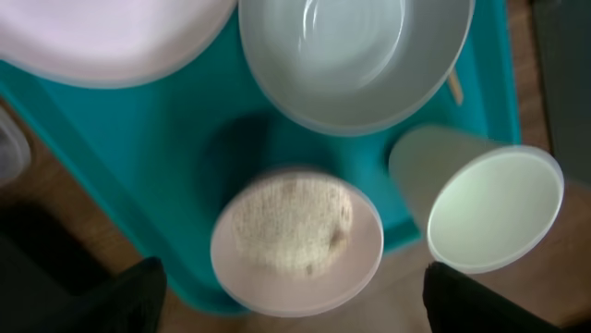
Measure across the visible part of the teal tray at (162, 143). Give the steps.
Real size ≈ 31.1 cm
Edges: (91, 193), (516, 104)
Size in the image = √((516 − 91)² + (193 − 104)²) = 434 px
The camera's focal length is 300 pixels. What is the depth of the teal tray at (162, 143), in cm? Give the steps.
Depth = focal length × real size ÷ size in the image = 300 × 31.1 ÷ 434 = 21.5 cm
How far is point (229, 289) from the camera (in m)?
0.219
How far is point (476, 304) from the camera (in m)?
0.069
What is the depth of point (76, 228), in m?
0.240
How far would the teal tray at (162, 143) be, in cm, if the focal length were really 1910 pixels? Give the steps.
Depth = focal length × real size ÷ size in the image = 1910 × 31.1 ÷ 434 = 136.9 cm
